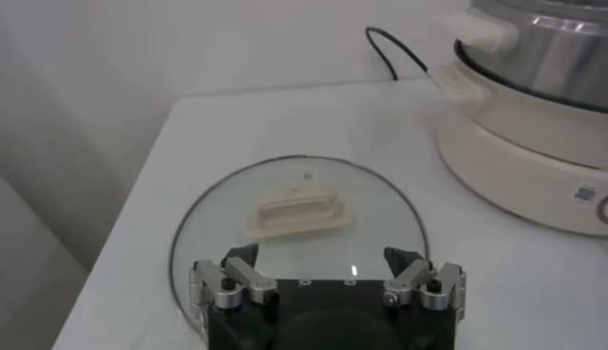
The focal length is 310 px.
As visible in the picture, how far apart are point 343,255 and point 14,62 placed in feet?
2.11

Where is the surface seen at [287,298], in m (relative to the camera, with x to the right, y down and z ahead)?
(-0.009, 0.058, 0.149)

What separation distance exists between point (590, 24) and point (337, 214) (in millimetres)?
266

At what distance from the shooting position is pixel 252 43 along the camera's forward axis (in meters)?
0.57

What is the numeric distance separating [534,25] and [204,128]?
1.498 feet

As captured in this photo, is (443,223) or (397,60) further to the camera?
(397,60)

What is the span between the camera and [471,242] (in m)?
0.34

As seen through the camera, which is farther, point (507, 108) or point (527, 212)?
point (527, 212)

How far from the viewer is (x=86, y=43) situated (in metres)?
0.53

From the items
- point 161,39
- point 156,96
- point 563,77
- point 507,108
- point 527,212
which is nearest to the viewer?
point 563,77

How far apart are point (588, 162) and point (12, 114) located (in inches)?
34.72

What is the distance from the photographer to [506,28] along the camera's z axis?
28.6cm

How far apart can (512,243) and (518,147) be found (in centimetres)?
10.4

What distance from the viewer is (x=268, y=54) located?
59.2cm

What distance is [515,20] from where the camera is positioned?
0.28 metres

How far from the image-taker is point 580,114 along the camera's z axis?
273mm

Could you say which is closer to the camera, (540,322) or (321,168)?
(540,322)

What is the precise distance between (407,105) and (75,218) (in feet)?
2.67

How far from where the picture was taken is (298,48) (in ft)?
1.94

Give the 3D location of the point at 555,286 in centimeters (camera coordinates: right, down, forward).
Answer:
(24.1, 10.6, 29.9)

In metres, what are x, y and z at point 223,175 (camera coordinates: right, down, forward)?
(-0.115, -0.002, 0.437)

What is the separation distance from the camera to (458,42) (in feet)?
1.24

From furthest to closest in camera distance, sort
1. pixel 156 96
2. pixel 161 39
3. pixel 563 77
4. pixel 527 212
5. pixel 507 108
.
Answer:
pixel 156 96 > pixel 161 39 > pixel 527 212 > pixel 507 108 > pixel 563 77
